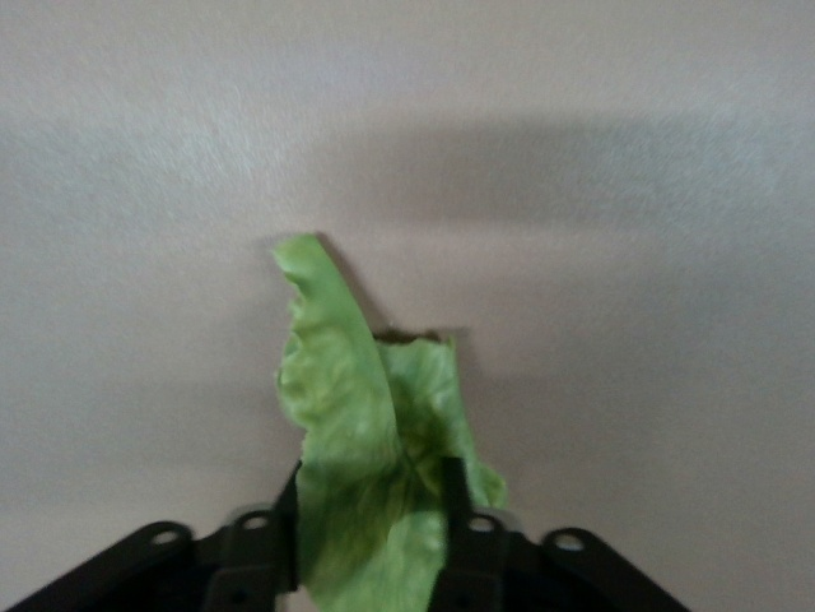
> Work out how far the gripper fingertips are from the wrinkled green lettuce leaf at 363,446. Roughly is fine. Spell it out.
thirty millimetres
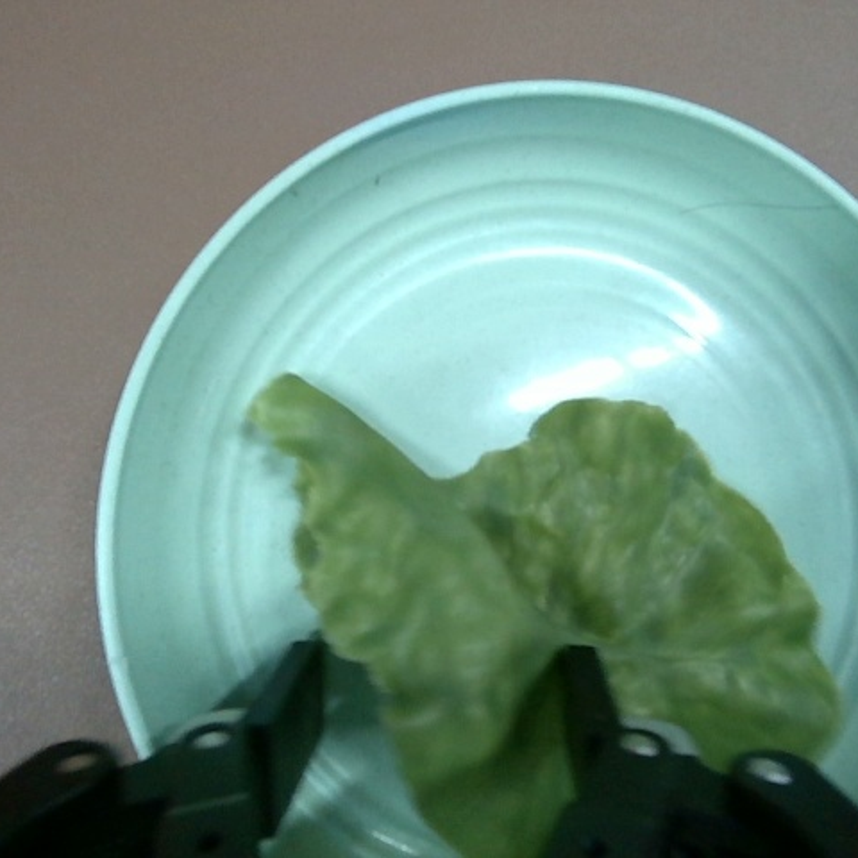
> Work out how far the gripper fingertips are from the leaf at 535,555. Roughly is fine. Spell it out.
forty-two millimetres
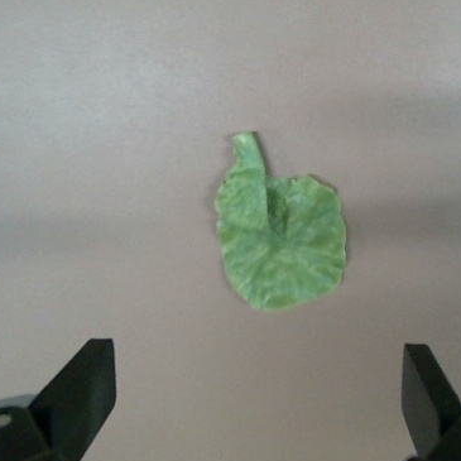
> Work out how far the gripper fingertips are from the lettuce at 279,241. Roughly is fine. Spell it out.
two hundred thirty-eight millimetres
